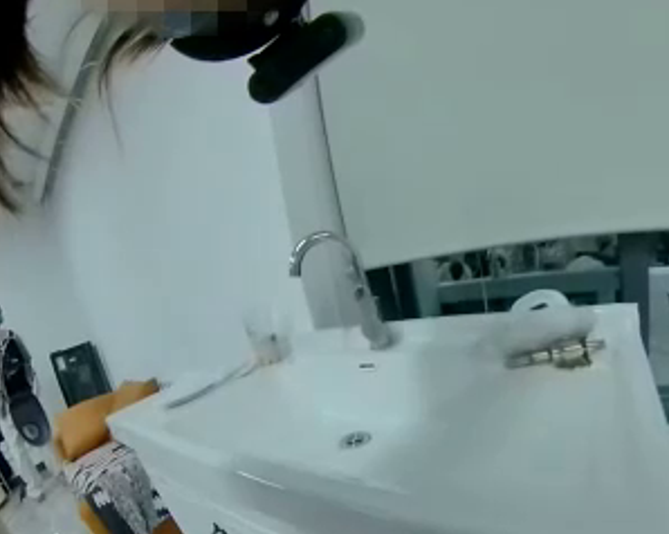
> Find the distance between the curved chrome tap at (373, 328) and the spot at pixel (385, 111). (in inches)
23.2 in
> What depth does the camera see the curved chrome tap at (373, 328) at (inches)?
26.3 in
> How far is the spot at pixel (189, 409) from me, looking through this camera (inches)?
28.9 in
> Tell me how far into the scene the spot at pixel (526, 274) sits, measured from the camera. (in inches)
48.6 in
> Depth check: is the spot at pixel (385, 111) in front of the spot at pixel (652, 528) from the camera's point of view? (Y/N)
N
